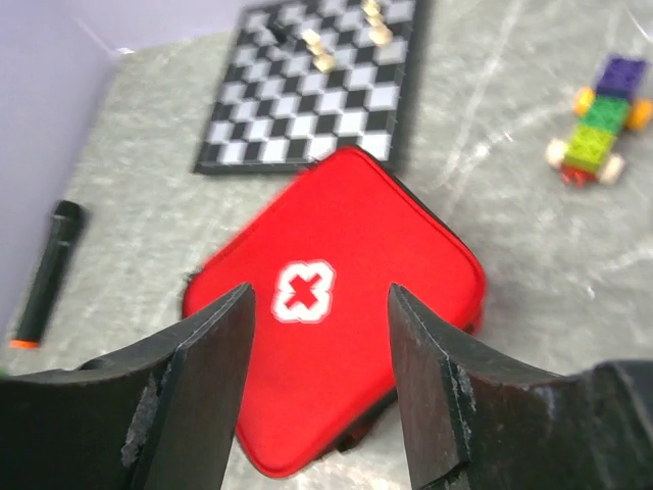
### How far are the gripper fingertips from the cross in metres? Digits only.
0.206

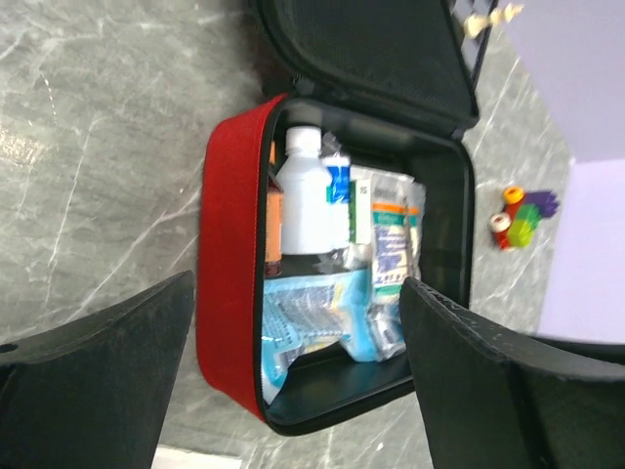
### How far are the gripper fingertips from the white bottle at 305,180 in metres? Digits only.
0.156

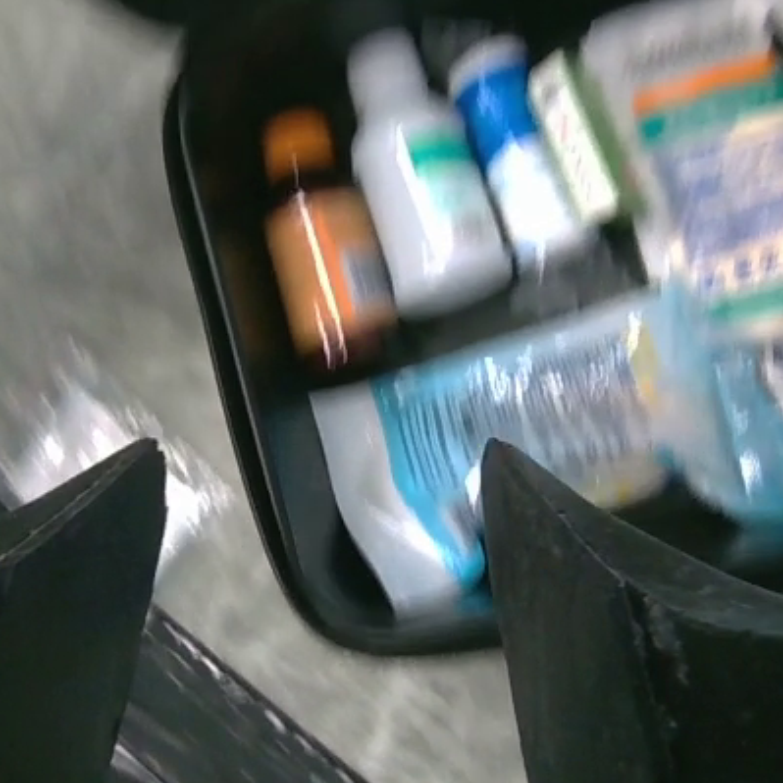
### How far are the gripper fingertips from the orange bottle at 320,232 in metres? Digits only.
0.132

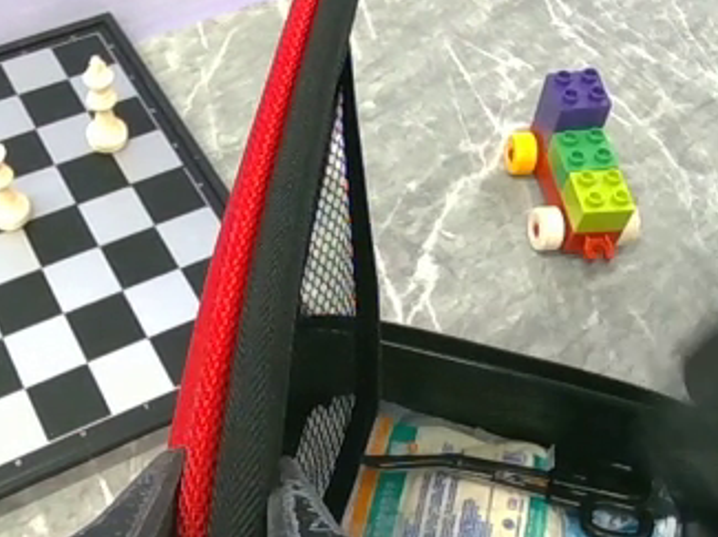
### How far are the gripper fingertips from the scissors in metres? Digits only.
0.306

